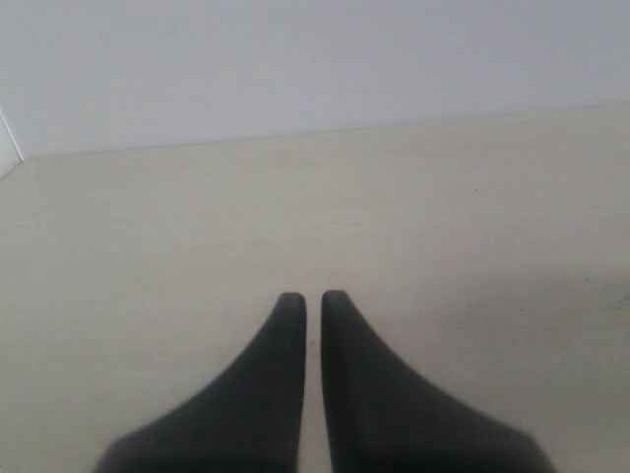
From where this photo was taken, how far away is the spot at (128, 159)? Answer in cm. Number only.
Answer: 67.9
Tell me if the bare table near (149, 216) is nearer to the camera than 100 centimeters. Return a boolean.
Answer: True
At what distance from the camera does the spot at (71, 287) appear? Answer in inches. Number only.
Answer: 17.5
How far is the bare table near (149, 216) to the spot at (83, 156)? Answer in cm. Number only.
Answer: 23.7
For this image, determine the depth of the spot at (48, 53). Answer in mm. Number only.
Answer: 630
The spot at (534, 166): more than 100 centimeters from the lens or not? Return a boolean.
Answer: False
